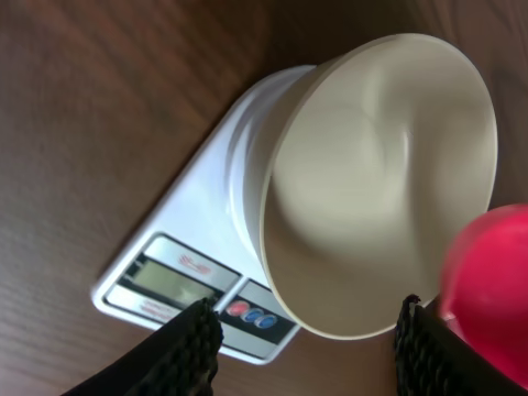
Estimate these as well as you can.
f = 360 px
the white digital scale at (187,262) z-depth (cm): 22.8
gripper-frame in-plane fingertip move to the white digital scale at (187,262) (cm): 7.8 to the left, then 6.5 down
